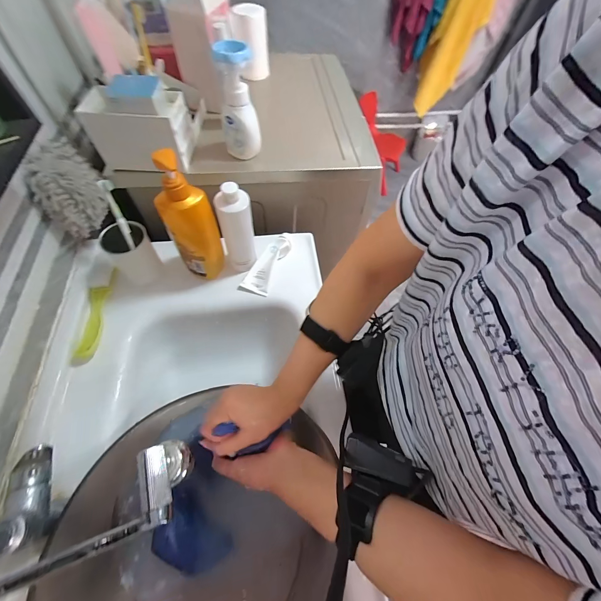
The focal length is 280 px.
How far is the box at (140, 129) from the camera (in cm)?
54.2
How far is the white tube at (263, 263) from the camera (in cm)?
61.8
